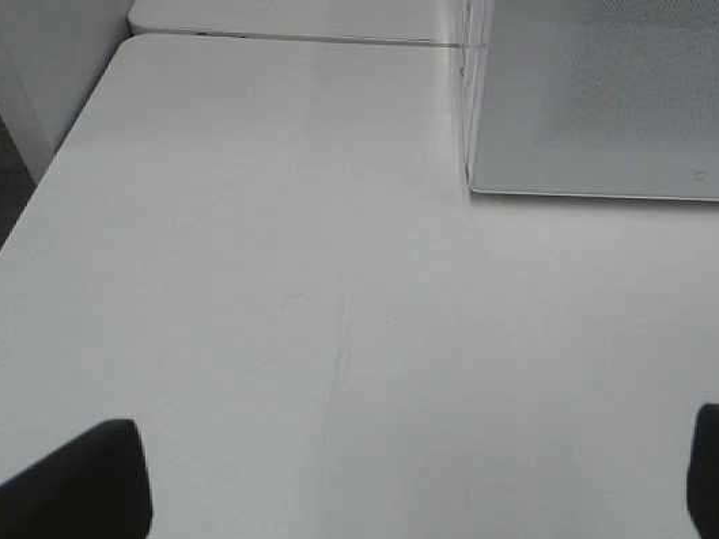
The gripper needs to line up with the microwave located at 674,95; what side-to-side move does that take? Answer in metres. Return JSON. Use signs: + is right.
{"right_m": 0.171}

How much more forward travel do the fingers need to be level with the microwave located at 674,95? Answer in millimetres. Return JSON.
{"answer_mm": 366}

